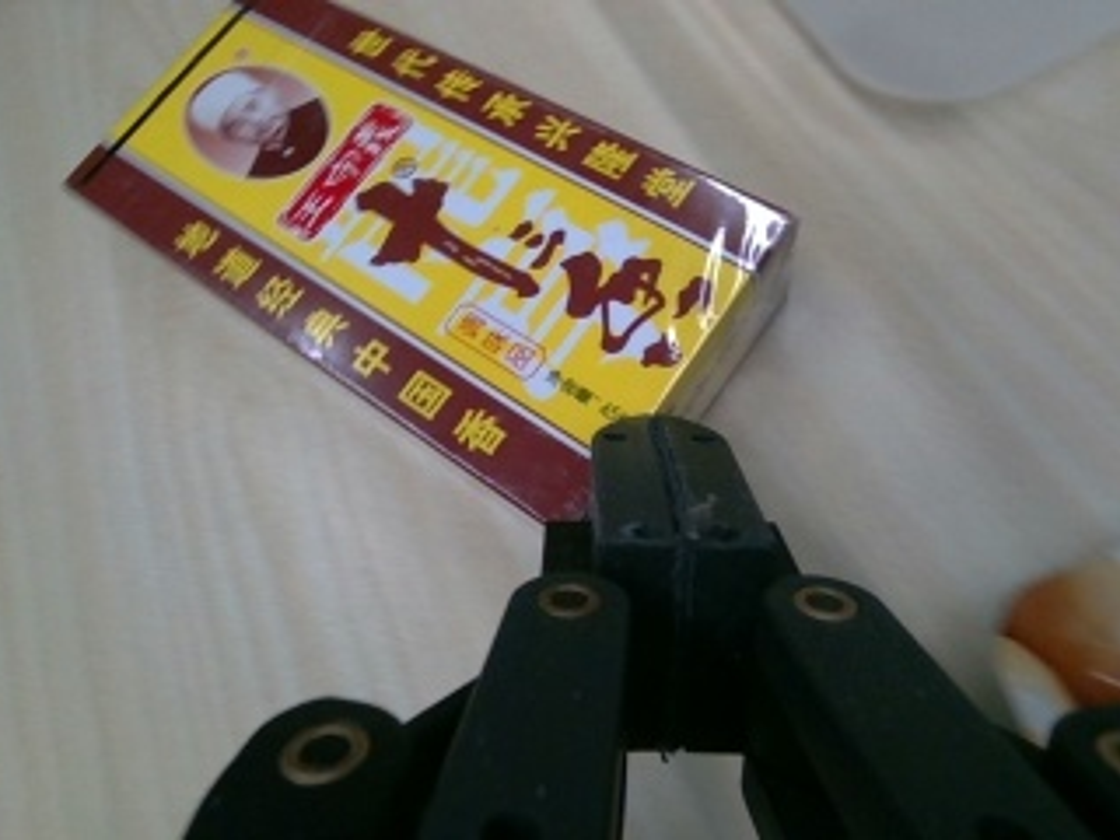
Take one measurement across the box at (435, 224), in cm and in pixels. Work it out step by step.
True size: about 7.0 cm
Opposite edges: (333, 373), (528, 91)
Size in the image = sqrt((528 - 333)^2 + (373 - 91)^2) = 343 px
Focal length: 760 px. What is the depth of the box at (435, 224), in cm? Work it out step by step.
Depth = focal length * true size / size in the image = 760 * 7.0 / 343 = 15.5 cm
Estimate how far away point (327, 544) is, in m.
0.135
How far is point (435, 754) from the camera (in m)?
0.061
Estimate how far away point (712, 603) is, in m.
0.077
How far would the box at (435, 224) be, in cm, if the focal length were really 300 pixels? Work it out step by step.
Depth = focal length * true size / size in the image = 300 * 7.0 / 343 = 6.1 cm
